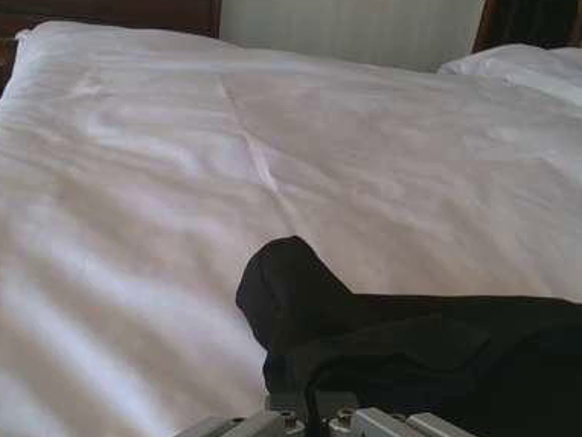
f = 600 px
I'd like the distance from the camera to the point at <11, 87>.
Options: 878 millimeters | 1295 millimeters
878 millimeters

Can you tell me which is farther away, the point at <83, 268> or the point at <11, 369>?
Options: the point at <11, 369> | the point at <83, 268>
the point at <83, 268>

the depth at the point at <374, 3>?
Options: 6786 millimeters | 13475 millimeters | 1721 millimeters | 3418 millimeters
3418 millimeters

